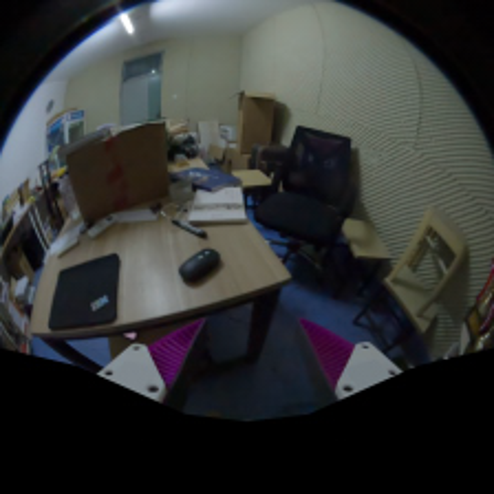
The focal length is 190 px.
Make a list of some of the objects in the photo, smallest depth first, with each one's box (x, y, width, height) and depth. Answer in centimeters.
black computer mouse: [179, 249, 42, 33], 41.3 cm
brown cardboard box: [66, 121, 104, 102], 55.7 cm
open notebook: [187, 187, 60, 36], 62.3 cm
wooden stool: [342, 218, 48, 78], 107.2 cm
black office chair: [256, 126, 101, 145], 134.3 cm
wooden stool: [232, 170, 39, 37], 157.2 cm
brown cardboard box: [238, 93, 38, 61], 176.3 cm
brown cardboard box: [223, 148, 26, 24], 237.2 cm
brown cardboard box: [207, 143, 18, 20], 274.1 cm

